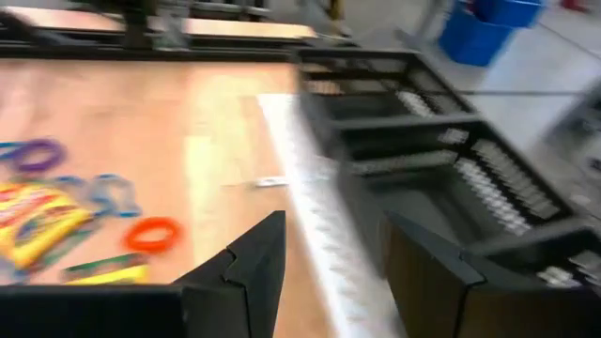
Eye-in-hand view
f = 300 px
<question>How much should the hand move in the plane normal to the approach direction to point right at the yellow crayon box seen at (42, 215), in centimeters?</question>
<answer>28.4 cm left and 9.9 cm down.</answer>
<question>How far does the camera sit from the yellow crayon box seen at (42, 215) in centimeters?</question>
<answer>31.5 cm.</answer>
